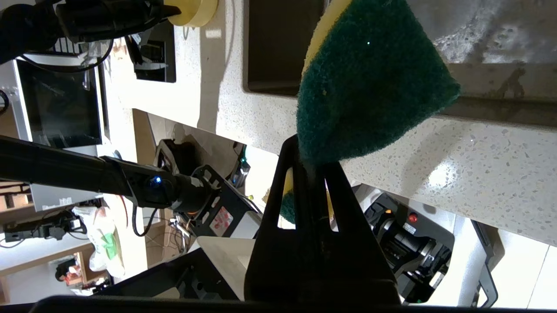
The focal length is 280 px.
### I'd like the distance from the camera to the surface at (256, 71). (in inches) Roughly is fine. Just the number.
22

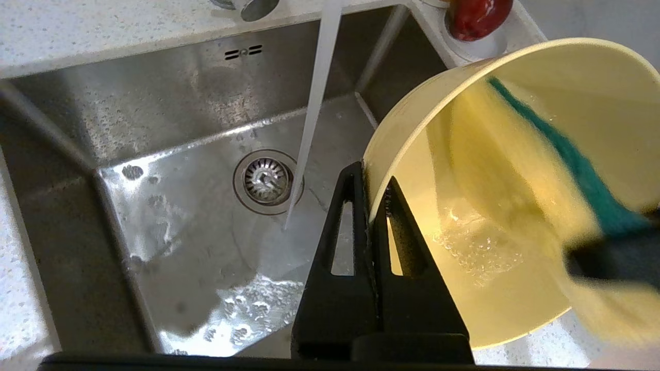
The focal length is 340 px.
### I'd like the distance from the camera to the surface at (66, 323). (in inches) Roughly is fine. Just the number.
11

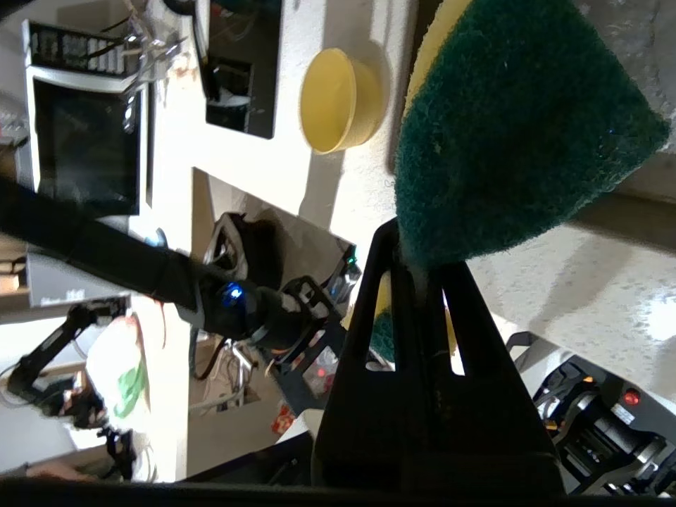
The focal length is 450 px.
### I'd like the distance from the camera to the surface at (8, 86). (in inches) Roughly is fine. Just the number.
48

